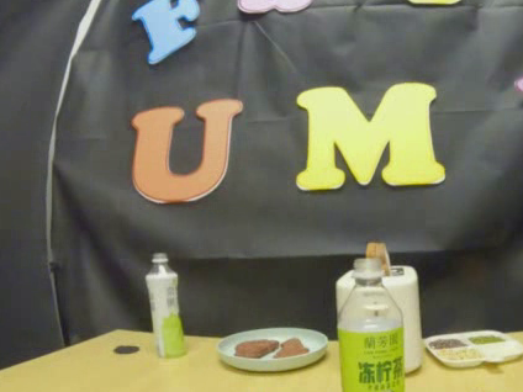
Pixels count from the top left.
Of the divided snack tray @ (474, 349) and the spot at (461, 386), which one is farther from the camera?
divided snack tray @ (474, 349)
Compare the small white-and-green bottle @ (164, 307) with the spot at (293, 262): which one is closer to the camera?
small white-and-green bottle @ (164, 307)
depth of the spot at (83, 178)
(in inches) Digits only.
40.6
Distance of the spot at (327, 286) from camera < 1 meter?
Yes
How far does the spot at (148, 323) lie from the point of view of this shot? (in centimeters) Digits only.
95.3
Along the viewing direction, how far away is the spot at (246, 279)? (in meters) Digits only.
0.893
